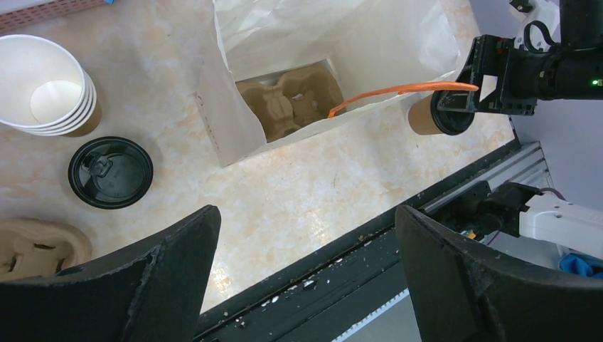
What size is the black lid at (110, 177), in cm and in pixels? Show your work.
Physical span ~ 9.1 cm
Endpoints: (110, 137), (110, 208)
Span in pixels = 208 - 137 = 71 px
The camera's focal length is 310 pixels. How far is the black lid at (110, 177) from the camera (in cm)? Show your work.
Depth = focal length * physical span / span in pixels = 310 * 9.1 / 71 = 39.7 cm
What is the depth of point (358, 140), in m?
0.564
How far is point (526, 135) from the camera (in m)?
0.762
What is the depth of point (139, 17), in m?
0.440
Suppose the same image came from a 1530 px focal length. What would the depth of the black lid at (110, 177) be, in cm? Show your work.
Depth = focal length * physical span / span in pixels = 1530 * 9.1 / 71 = 196.1 cm
